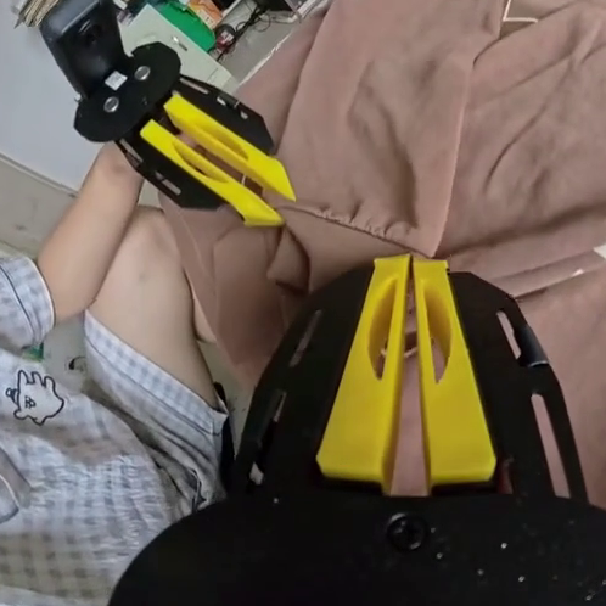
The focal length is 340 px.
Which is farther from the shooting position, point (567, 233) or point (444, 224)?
point (444, 224)

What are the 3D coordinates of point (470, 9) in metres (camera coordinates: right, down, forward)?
(0.195, -0.399, 0.314)

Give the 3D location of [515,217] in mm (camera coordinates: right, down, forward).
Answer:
(174, -71, 239)

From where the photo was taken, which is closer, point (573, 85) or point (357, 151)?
point (573, 85)

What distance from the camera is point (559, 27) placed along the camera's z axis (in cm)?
22.8

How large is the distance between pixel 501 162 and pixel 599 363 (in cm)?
19.8

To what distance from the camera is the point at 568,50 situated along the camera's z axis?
0.219 m

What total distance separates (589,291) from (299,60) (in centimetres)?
56.2

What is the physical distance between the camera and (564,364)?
0.207 meters

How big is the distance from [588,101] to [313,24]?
51.9cm

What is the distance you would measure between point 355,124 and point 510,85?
0.615 ft

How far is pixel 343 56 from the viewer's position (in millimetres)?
420

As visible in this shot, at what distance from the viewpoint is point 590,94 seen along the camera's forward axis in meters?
0.201

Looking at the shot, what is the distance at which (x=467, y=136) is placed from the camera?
28.4cm

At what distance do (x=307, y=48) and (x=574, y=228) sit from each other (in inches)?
21.16

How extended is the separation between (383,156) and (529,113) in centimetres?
16.0

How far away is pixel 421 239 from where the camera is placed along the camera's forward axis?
0.919ft

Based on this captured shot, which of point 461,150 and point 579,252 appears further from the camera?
point 461,150

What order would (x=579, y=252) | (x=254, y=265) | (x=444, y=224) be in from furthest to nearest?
1. (x=254, y=265)
2. (x=444, y=224)
3. (x=579, y=252)

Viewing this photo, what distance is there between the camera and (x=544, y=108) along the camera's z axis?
0.764 feet

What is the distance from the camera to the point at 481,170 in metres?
0.268

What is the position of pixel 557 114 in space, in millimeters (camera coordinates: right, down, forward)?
(226, -176, 223)

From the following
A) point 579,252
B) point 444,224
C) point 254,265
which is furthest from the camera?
point 254,265
